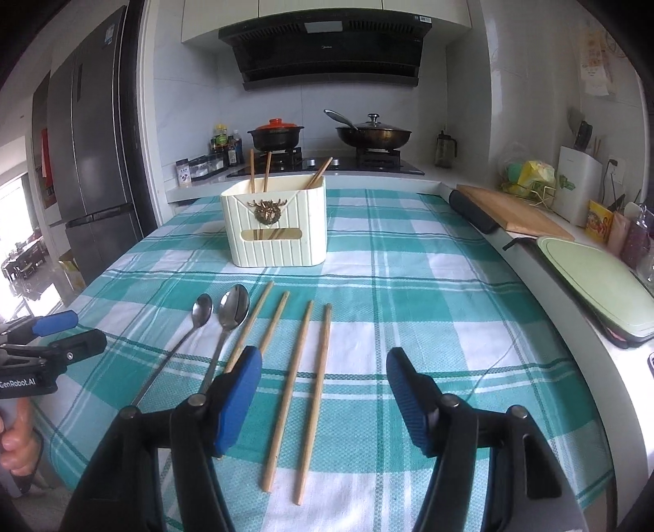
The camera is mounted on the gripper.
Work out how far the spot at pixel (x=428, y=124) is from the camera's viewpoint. 1.052 m
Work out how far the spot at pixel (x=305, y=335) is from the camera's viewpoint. 0.275 m
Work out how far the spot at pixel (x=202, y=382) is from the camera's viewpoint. 0.221 m
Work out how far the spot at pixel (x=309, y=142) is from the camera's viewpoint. 1.195 m
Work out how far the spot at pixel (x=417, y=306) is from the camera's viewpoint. 0.311 m
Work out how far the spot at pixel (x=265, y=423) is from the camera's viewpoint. 0.188 m
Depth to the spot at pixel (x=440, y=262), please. 0.396 m
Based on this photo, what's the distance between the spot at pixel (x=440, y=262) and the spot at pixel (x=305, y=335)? 0.269 m
